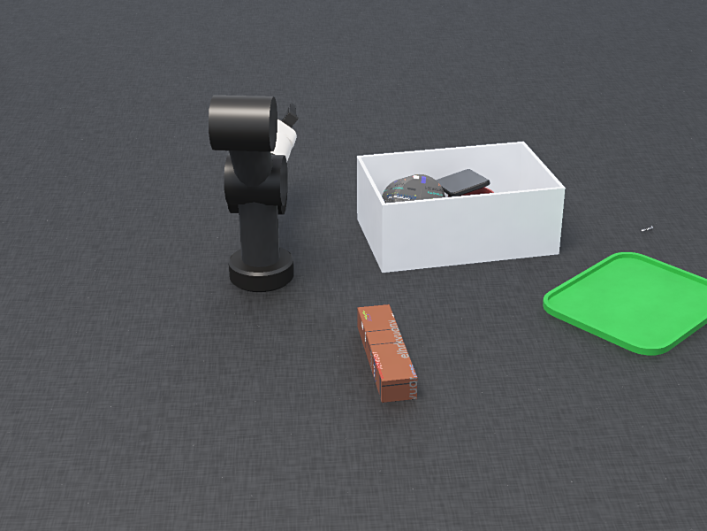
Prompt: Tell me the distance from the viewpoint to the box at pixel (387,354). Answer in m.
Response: about 1.48 metres

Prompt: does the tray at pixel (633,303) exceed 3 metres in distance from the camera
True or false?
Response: false

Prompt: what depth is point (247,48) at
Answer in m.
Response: about 2.81 metres

